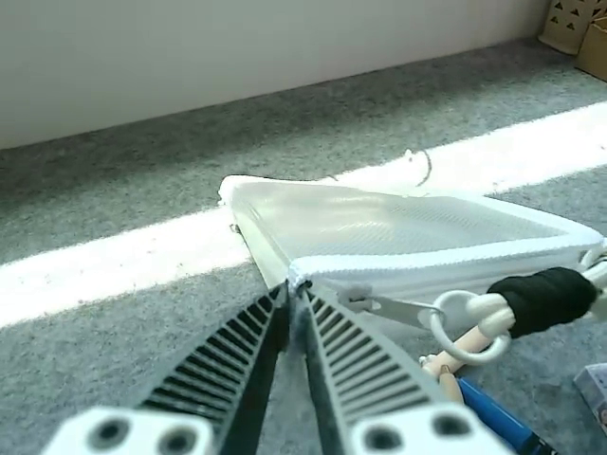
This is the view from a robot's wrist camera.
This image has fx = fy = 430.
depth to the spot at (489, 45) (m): 0.56
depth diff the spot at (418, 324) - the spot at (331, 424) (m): 0.05
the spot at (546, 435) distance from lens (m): 0.21
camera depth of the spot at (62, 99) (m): 0.42
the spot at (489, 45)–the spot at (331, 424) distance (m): 0.60
